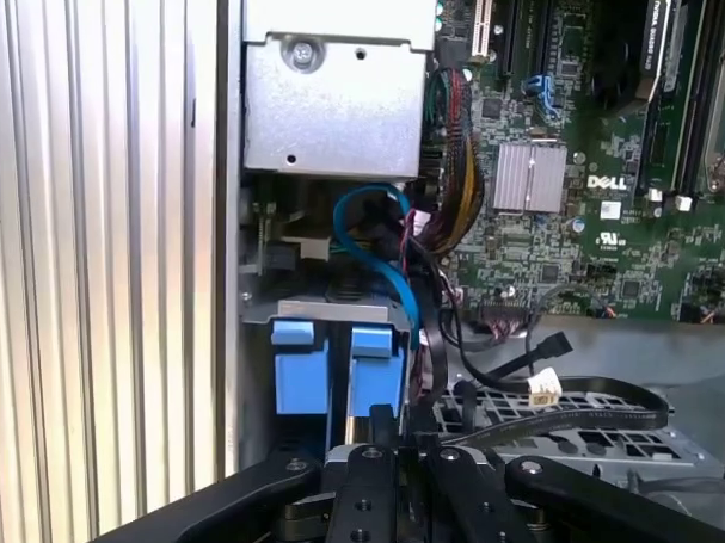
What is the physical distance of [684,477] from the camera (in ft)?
0.745

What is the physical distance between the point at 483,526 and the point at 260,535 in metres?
0.050

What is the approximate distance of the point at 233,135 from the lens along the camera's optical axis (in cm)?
16.4

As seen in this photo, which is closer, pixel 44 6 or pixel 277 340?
pixel 277 340

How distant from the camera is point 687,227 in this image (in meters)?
0.317

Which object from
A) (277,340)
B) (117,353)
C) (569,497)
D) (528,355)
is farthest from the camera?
(117,353)

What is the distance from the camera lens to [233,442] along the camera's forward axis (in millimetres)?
187

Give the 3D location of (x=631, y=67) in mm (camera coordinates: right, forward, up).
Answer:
(137, 240, 104)

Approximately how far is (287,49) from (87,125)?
9.19 inches

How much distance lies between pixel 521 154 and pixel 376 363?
184 millimetres

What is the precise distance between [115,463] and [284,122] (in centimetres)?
33.4

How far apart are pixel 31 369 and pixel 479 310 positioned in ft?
1.111

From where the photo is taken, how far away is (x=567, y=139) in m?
0.307

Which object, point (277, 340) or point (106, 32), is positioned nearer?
point (277, 340)

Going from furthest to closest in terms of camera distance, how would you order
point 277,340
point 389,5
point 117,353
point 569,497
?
1. point 117,353
2. point 277,340
3. point 389,5
4. point 569,497

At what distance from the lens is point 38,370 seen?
14.05 inches

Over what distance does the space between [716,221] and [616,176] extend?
0.077 m

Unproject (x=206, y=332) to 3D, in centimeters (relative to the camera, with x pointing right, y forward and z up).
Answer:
(-11.7, 35.3, -4.6)

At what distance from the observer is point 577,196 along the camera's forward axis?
0.313 metres

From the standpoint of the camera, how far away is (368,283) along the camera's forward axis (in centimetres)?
23.5

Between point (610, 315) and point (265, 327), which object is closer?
point (265, 327)

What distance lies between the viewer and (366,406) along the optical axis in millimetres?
195

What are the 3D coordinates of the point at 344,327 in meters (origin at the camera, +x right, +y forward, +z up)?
(-0.007, 0.198, -0.024)
